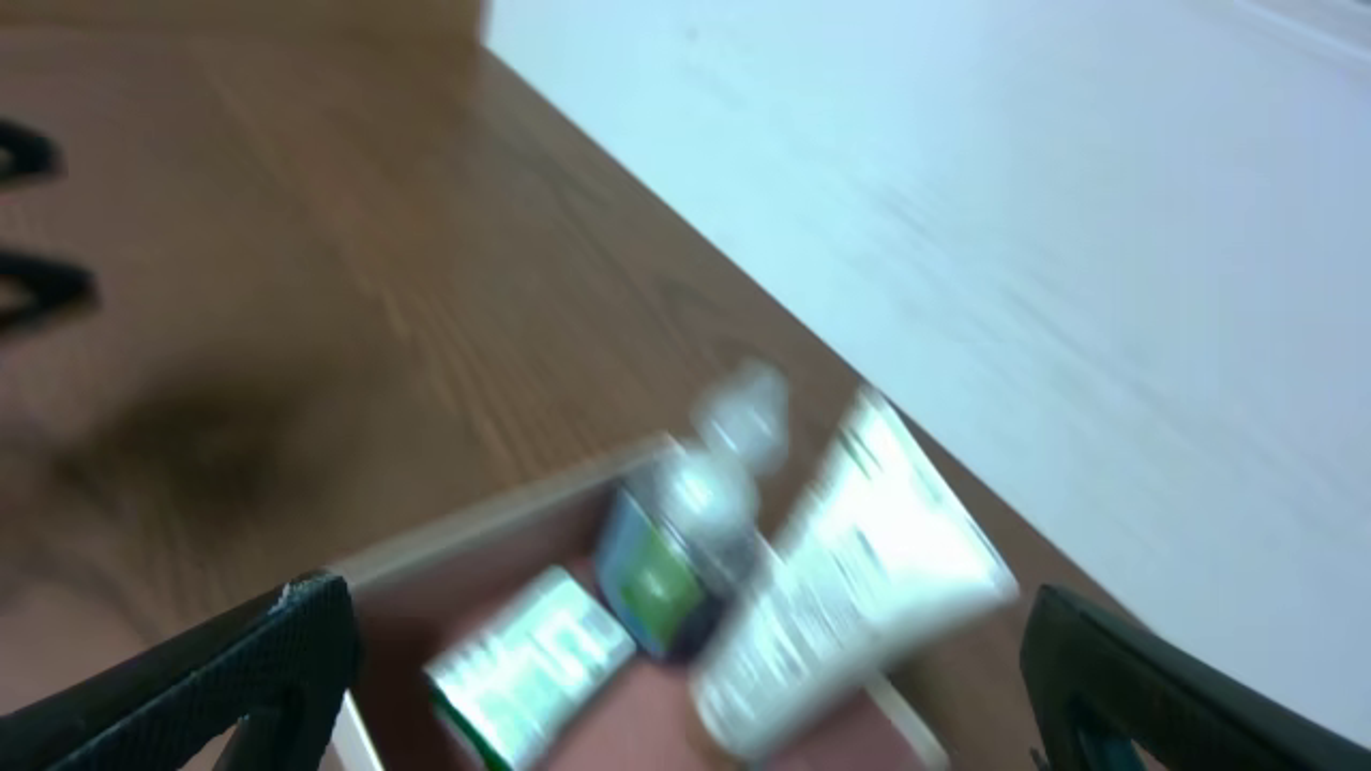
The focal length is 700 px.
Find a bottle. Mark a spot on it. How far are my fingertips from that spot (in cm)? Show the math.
Where the fingertips would meet: pixel (677, 637), depth ≈ 9.5 cm
Bottle: pixel (678, 549), depth ≈ 31.9 cm
Ahead = object depth - fingertip depth = 31.9 - 9.5 = 22.4 cm
Right of the fingertips ≈ 0.0 cm
Down from the fingertips ≈ 4.2 cm
Total distance = √(ahead² + right² + down²) = √(22.4² + 0.0² + 4.2²) = 22.8 cm
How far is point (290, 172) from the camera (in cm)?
59.0
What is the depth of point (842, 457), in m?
0.266
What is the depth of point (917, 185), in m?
0.553
